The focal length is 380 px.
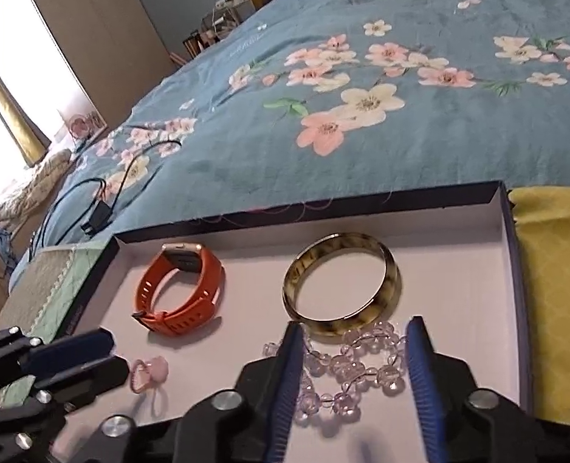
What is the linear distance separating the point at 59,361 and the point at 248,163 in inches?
13.54

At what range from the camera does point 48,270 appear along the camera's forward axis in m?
0.41

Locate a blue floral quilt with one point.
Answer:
[442, 61]

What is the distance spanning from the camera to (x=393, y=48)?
607mm

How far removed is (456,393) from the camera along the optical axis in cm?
7.4

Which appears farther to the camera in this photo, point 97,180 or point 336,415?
point 97,180

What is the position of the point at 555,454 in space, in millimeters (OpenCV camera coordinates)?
(53, 47, 51)

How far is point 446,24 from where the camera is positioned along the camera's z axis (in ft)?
2.14

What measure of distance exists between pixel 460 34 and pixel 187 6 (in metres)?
2.35

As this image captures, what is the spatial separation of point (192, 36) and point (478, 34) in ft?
6.87

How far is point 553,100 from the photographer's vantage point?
0.34 metres

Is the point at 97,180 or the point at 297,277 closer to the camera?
the point at 297,277

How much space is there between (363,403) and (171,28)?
2987 mm

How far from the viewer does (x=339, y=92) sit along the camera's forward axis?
1.614 feet

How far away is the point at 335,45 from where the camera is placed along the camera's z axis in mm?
656

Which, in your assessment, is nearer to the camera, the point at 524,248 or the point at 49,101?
the point at 524,248

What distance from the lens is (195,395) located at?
0.19 m

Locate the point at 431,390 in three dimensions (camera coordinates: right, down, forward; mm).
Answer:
(33, 38, 77)
